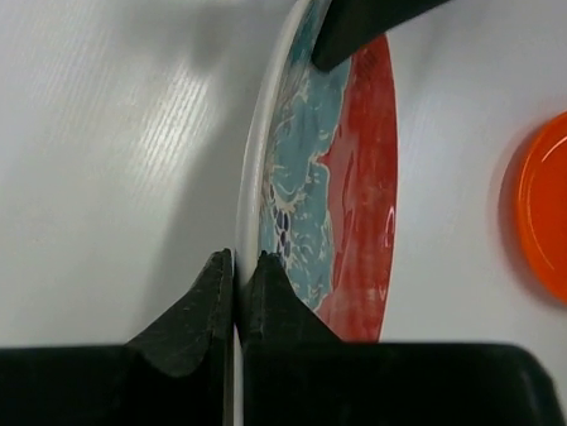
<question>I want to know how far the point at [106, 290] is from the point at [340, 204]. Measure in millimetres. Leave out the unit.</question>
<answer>150</answer>
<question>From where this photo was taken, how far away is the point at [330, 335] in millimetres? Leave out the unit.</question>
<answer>86</answer>
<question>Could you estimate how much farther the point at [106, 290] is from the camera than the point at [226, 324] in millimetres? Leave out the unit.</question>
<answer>188</answer>
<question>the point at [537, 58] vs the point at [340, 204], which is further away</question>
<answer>point at [537, 58]</answer>
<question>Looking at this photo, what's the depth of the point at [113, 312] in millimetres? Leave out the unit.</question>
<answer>283</answer>
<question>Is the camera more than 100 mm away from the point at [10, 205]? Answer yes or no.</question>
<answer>Yes.</answer>
